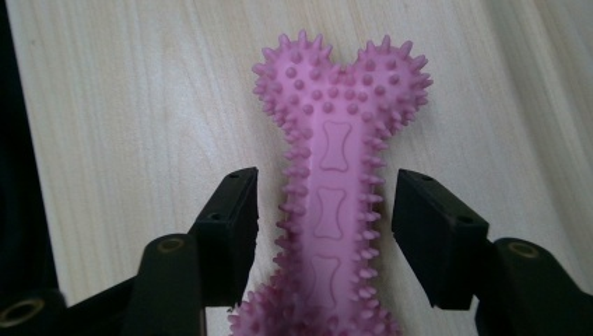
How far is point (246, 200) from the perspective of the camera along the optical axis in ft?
0.269

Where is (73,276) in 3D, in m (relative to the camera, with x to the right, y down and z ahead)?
(-0.094, 0.046, 0.127)

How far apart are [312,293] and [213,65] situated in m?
0.098

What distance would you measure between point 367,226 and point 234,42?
9.3cm

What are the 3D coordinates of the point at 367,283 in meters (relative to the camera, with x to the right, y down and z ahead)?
(0.022, 0.036, 0.094)

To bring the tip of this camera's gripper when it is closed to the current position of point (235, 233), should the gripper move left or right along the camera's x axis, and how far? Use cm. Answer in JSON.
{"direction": "left", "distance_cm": 2.3}

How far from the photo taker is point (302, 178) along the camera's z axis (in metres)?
0.096

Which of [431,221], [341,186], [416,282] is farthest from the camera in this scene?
[416,282]

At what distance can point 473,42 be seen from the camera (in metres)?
0.120

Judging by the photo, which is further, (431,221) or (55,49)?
(55,49)

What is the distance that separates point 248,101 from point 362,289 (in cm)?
8.3

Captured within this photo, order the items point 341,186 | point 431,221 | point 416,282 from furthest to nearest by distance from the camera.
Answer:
point 416,282
point 341,186
point 431,221

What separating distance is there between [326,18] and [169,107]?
0.249 feet

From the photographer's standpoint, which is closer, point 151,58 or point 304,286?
point 304,286

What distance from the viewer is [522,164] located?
116mm

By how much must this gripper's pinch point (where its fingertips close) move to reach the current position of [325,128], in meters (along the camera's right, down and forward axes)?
(0.000, -0.019, -0.017)

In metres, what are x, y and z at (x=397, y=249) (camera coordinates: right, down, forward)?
(0.040, 0.032, 0.118)

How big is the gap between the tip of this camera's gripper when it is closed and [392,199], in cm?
2.8

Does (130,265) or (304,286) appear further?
(130,265)

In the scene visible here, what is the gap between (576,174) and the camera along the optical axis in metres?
0.113

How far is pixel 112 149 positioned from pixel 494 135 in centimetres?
15.7

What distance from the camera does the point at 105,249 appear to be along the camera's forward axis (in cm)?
12.7

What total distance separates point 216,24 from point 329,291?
4.54 inches

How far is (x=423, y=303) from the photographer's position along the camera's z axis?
0.116 meters

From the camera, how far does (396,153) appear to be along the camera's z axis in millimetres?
120

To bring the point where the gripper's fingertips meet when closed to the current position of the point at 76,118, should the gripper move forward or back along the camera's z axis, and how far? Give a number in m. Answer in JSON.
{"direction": "forward", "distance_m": 0.020}

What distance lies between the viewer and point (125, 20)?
13.4cm
